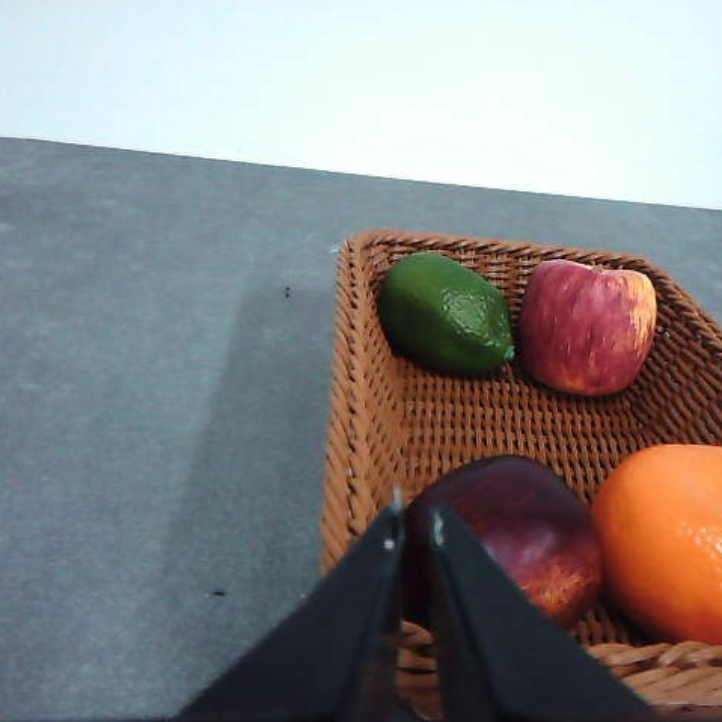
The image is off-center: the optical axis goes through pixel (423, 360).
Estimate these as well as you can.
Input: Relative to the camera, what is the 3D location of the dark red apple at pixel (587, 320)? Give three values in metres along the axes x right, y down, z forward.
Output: (0.081, -0.020, 0.337)
